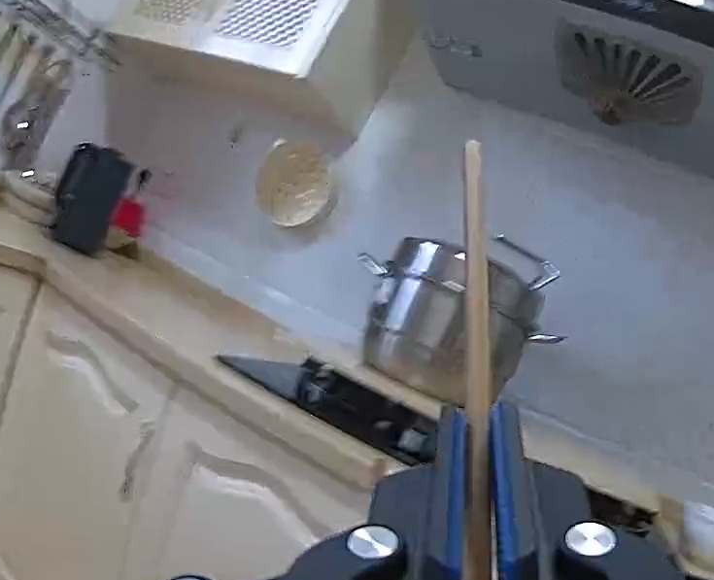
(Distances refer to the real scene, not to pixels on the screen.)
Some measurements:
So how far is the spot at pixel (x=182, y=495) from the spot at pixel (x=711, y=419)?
1025 mm
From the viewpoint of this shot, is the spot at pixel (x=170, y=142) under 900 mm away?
No
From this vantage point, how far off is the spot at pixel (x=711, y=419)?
1069 mm
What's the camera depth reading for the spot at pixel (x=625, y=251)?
1199 mm
